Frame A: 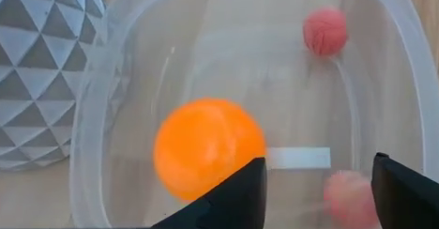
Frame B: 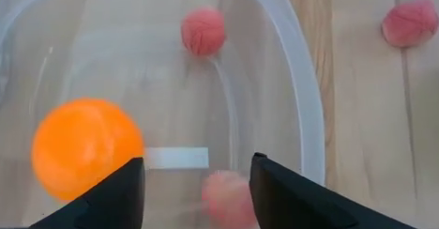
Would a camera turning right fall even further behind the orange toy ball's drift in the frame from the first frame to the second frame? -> yes
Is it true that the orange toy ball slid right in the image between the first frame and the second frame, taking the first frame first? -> no
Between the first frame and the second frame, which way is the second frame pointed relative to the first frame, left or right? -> right
